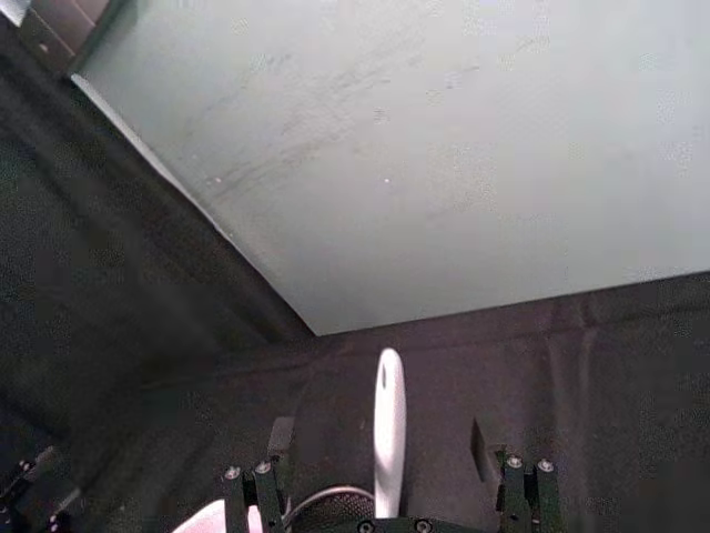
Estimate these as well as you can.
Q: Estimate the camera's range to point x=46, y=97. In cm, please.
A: Approx. 77.2 cm
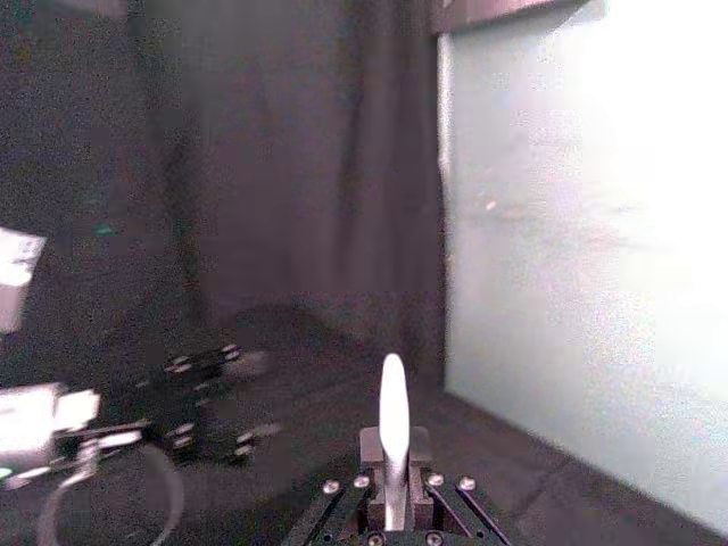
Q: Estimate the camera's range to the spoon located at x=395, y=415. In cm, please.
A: Approx. 15.2 cm
